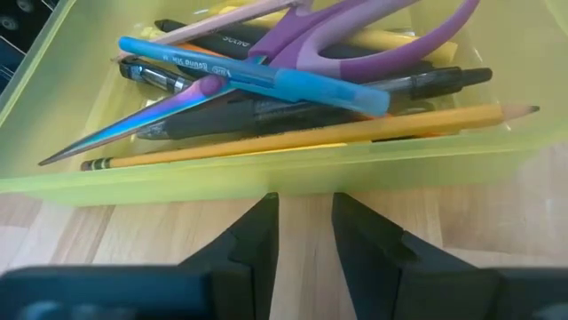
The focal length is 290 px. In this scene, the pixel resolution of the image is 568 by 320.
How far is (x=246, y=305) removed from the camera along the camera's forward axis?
5.2cm

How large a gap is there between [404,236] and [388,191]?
3.8cm

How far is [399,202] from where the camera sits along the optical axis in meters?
0.10

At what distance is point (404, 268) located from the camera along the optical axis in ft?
0.19

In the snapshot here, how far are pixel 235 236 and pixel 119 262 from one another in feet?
0.27

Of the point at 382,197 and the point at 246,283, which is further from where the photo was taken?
the point at 382,197

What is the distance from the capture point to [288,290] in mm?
99

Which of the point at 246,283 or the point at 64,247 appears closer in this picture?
the point at 246,283

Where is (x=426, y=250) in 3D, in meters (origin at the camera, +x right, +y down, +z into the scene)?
(0.032, 0.020, 0.064)

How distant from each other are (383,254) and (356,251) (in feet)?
0.06

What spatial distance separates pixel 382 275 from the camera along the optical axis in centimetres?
6.8

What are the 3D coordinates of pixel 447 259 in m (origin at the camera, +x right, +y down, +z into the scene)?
(0.035, 0.021, 0.060)

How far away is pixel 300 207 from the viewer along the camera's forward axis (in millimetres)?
112

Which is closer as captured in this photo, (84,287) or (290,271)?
(84,287)

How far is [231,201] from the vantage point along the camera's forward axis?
0.400ft

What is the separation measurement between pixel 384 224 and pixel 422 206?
34mm

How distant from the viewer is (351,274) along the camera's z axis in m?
0.09

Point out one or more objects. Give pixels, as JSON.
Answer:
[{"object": "pens", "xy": [266, 98]}]
